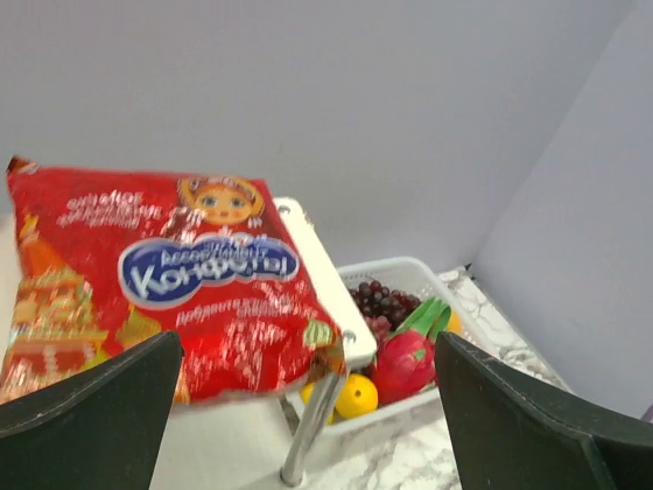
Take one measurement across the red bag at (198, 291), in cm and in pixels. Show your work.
True size ≈ 18.0 cm
Edge pixels: (22, 282), (317, 298)
Size in pixels = sqrt((317 - 22)^2 + (298 - 282)^2) = 295 px
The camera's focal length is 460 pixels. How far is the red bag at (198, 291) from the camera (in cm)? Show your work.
Depth = focal length * true size / size in pixels = 460 * 18.0 / 295 = 28.1 cm
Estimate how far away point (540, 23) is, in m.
0.622
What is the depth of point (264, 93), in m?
0.515
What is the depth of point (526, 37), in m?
0.629
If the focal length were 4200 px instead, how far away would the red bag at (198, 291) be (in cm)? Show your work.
Depth = focal length * true size / size in pixels = 4200 * 18.0 / 295 = 256.3 cm
